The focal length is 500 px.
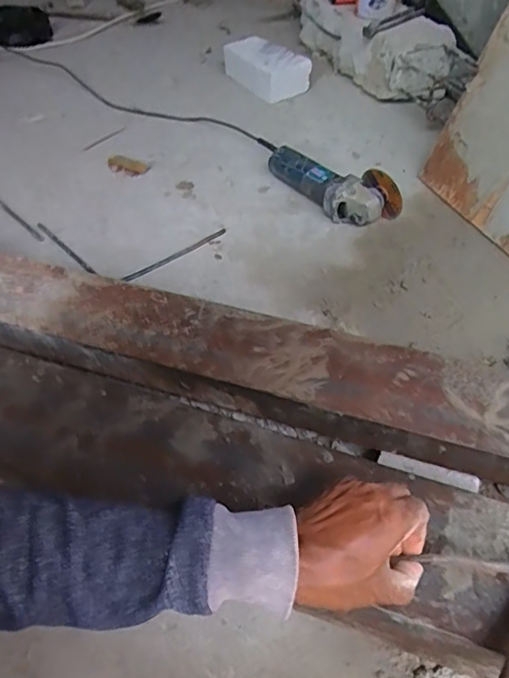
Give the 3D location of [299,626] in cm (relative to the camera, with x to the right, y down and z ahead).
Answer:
(4.5, 28.9, 49.8)

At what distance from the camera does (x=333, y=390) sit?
1.855 feet

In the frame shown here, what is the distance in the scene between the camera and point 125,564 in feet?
0.982

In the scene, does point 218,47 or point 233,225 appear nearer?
point 233,225

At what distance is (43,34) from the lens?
1.338 m

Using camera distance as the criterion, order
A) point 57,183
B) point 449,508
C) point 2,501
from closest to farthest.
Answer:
point 2,501
point 449,508
point 57,183

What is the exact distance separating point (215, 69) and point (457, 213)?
30.47 inches

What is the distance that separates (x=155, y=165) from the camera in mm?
1005

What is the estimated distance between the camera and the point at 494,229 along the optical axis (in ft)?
2.800

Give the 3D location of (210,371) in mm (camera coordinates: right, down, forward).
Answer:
(-51, 39, 581)

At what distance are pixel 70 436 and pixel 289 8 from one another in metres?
1.471

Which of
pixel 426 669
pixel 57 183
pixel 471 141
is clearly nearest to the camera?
pixel 426 669

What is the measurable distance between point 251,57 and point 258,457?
1086 mm

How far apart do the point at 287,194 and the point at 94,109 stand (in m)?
0.538

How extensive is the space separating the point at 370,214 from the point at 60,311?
535 mm

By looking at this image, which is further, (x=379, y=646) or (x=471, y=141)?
(x=471, y=141)

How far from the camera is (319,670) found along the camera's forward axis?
47.7 cm

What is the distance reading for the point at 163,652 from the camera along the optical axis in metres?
0.480

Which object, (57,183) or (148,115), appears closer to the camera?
(57,183)

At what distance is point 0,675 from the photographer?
1.522 ft

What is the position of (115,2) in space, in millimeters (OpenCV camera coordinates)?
(-432, -1048, 1543)

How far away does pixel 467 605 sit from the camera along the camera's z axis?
0.379 meters

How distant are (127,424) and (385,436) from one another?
0.911 feet
